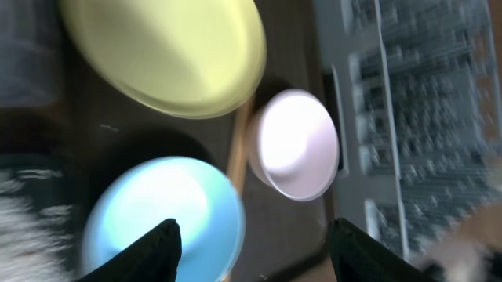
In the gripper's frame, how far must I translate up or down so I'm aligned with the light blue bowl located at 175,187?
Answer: 0.074 meters down
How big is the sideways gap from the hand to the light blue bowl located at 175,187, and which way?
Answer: 0.073 meters left
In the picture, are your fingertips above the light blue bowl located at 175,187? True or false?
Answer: false
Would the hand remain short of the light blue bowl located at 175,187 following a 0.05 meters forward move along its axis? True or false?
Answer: true
